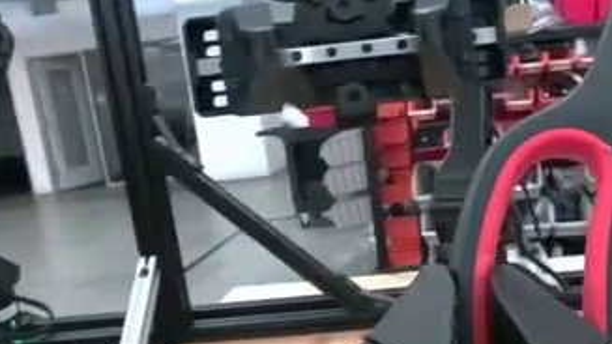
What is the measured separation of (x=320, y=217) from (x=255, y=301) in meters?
3.048

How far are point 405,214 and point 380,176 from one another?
199 millimetres

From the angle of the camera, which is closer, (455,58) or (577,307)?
(455,58)

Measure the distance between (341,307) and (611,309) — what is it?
0.618 m

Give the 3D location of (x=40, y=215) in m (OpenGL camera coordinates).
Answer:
(-2.267, -0.388, -5.651)

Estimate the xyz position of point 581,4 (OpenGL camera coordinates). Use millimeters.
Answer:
(973, 598, -2013)

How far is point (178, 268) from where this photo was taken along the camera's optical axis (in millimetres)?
720

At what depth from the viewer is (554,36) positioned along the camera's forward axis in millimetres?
1995

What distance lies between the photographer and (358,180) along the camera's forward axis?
110.69 inches

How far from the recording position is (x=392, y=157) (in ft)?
8.466

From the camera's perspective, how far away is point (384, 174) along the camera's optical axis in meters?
2.610

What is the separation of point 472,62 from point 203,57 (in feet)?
0.504

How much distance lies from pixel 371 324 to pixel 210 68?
0.414m

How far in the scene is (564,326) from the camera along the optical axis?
7.3 cm

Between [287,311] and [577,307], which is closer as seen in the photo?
[577,307]

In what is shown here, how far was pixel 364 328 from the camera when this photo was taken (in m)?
0.671

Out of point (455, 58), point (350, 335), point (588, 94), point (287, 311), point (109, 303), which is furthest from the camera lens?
point (109, 303)

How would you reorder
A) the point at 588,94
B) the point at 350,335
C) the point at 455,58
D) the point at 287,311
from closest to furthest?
the point at 588,94 → the point at 455,58 → the point at 350,335 → the point at 287,311

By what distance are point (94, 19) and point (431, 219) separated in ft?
1.361

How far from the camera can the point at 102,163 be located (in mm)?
5701

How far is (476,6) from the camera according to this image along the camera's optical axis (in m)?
0.346

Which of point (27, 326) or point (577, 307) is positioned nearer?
point (577, 307)

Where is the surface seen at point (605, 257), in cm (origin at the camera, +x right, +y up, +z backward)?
(4.9, -1.4, -9.3)
